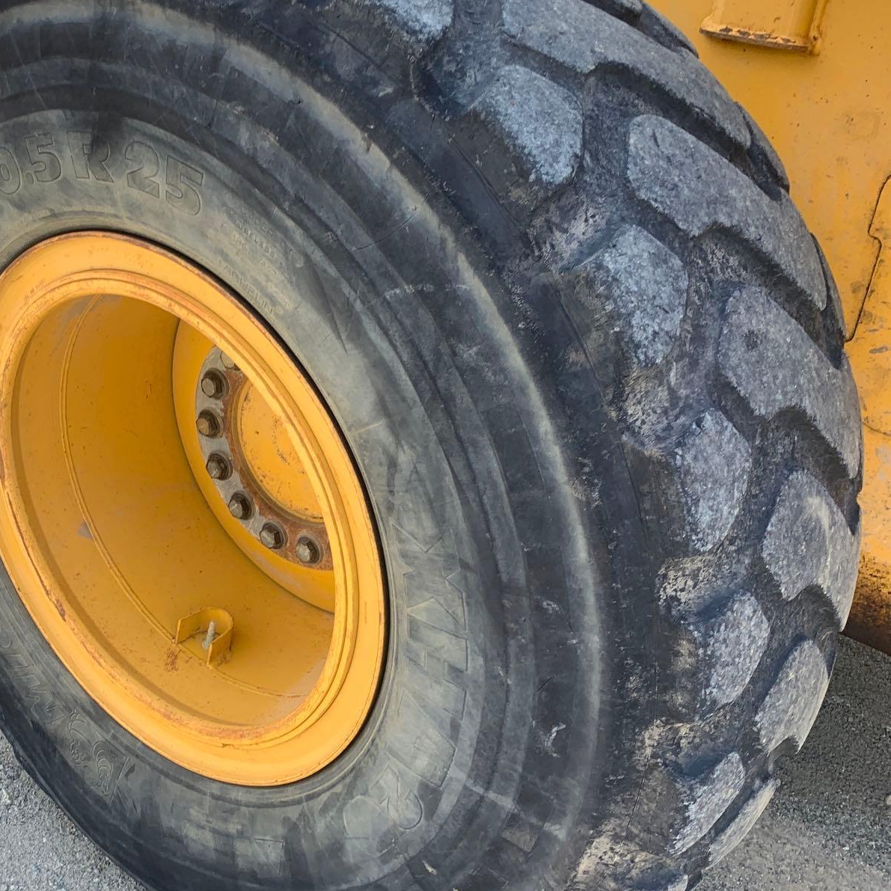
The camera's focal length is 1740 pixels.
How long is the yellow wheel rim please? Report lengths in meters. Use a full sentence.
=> From one end to the other, the yellow wheel rim is roughly 0.82 meters.
